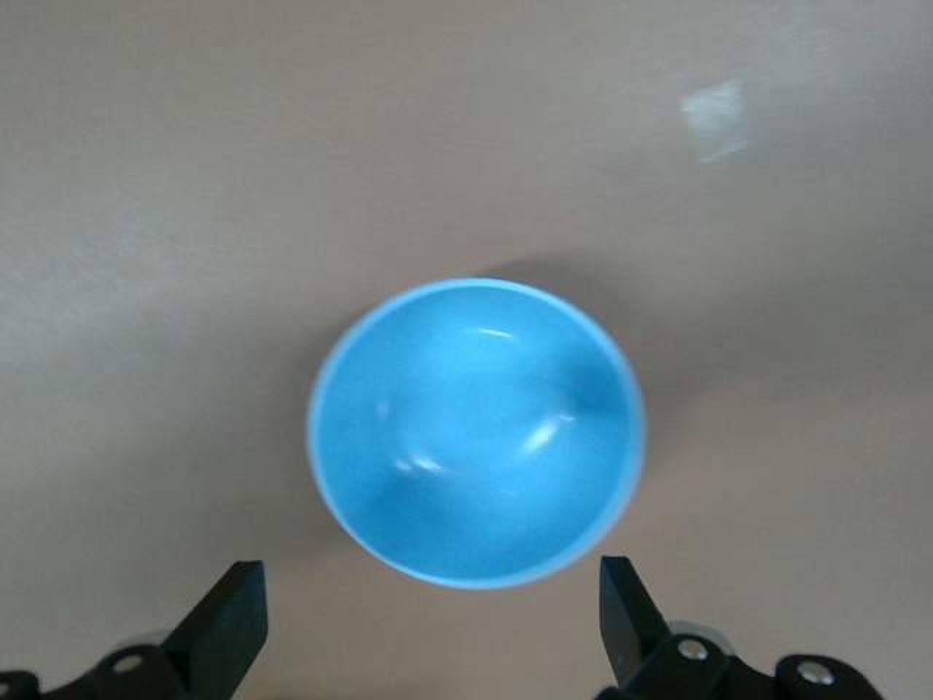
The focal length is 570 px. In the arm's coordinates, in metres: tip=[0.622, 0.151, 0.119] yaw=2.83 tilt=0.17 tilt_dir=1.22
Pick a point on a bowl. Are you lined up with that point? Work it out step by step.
Bowl: pixel (477, 429)
Going straight down, the gripper lands at: (450, 427)
Error right in the image ≈ 0.012 m
Error up in the image ≈ -0.002 m
Image right, in the arm's axes = (cos(yaw), sin(yaw)) = (cos(2.83), sin(2.83)) = (-0.952, 0.307)
Image up, in the arm's axes = (-sin(yaw), cos(yaw)) = (-0.307, -0.952)
Move = error right × image right + error up × image up = 0.012 × (-0.952, 0.307) + (-0.002) × (-0.307, -0.952) = (-0.011, 0.006) m
Goal = tip + move = (0.622, 0.151) + (-0.011, 0.006) = (0.611, 0.157) m
Length of the move = √((-0.011)² + 0.006²) = 0.013 m
Lined up (within 0.02 m)? 0.013 < 0.02, so yes
